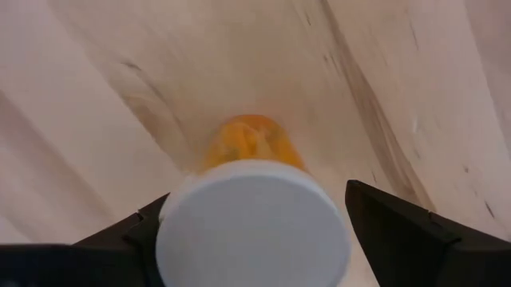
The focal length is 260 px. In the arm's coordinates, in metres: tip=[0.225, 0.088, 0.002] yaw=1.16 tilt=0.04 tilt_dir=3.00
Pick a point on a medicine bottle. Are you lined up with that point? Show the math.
Medicine bottle: at (251, 211)
Going straight down, the gripper lands at: (278, 189)
Error right in the picture ≈ -0.010 m
Error up in the picture ≈ 0.018 m (measured in the arm's xy plane; from this camera angle, the point appears below the landing spot)
Picture right, in the arm's axes = (cos(yaw), sin(yaw)) = (cos(1.16), sin(1.16)) = (0.399, 0.917)
Picture up, in the arm's axes = (-sin(yaw), cos(yaw)) = (-0.917, 0.399)
Move = error right * picture right + error up * picture up = -0.010 * (0.399, 0.917) + 0.018 * (-0.917, 0.399) = (-0.020, -0.002) m
New position = tip + move = (0.225, 0.088) + (-0.020, -0.002) = (0.205, 0.086) m
Distance to move = sqrt((-0.020)^2 + (-0.002)^2) = 0.02010 m
Lined up (within 0.02 m)? 0.02010 >= 0.02, so no
